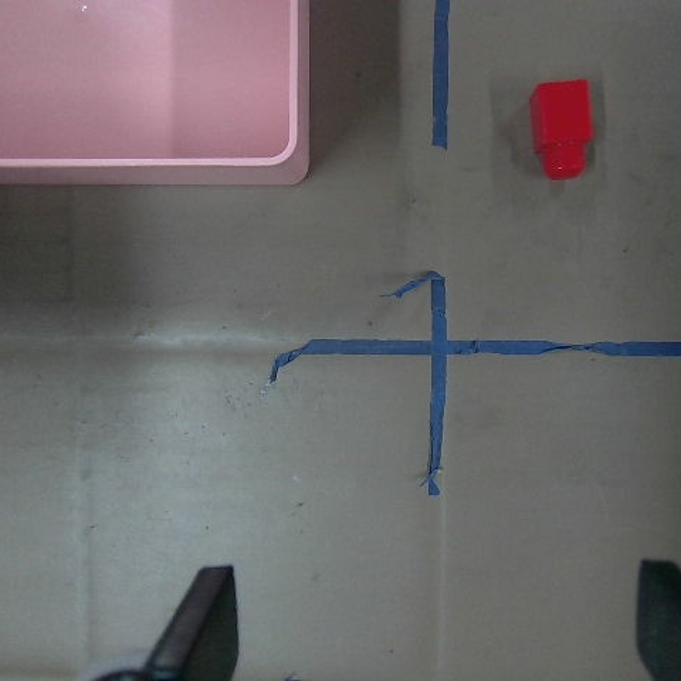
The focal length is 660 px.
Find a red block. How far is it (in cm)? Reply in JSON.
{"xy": [559, 105], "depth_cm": 40.8}
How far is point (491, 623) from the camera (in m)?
0.455
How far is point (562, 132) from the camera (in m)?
0.409
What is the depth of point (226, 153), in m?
0.445
